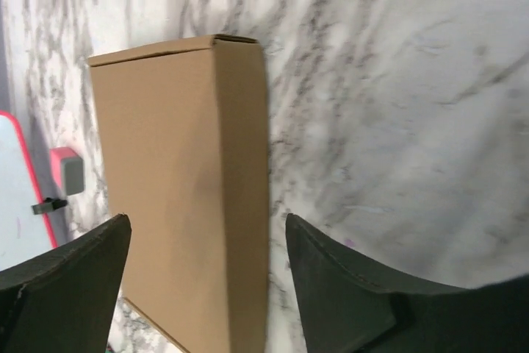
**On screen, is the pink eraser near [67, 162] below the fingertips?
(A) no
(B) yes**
A

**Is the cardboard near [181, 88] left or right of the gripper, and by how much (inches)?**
Left 0.5 inches.

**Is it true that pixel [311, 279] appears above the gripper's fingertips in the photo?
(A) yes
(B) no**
B

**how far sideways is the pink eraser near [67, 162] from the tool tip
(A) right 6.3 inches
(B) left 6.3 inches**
B

